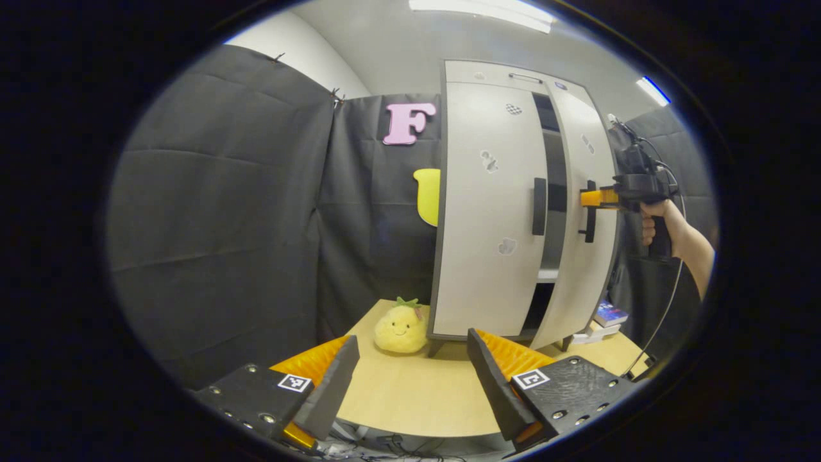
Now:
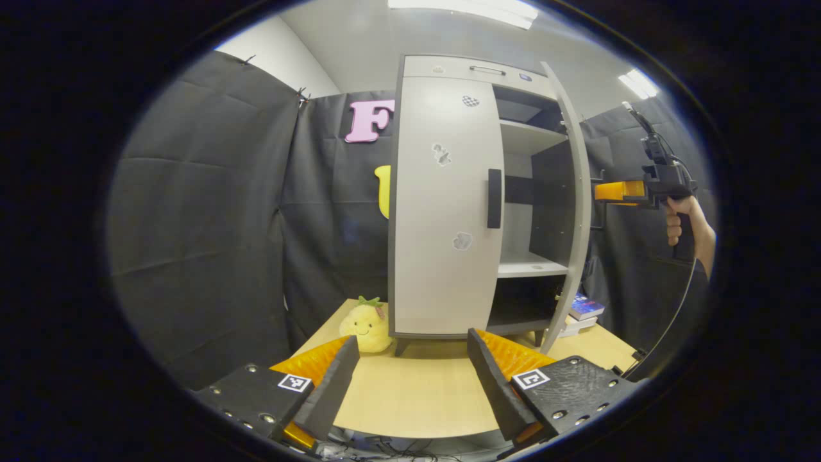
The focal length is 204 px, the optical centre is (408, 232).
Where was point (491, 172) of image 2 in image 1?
[537, 180]
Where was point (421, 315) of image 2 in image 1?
[460, 317]
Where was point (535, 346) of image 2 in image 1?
[562, 351]
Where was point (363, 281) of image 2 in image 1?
[398, 282]
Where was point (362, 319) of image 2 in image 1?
[400, 320]
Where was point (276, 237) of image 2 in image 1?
[313, 235]
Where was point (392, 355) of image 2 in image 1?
[425, 356]
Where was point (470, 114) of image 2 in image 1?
[514, 122]
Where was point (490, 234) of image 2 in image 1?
[533, 240]
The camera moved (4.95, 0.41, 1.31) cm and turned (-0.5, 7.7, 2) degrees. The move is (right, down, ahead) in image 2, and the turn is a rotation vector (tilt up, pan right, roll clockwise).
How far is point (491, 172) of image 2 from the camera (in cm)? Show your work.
In image 1: (537, 180)
Lens distortion: too large to triangulate
Depth by eye: about 41.8 cm
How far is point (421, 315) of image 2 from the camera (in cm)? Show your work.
In image 1: (460, 317)
Lens distortion: too large to triangulate
Depth by eye: about 51.2 cm
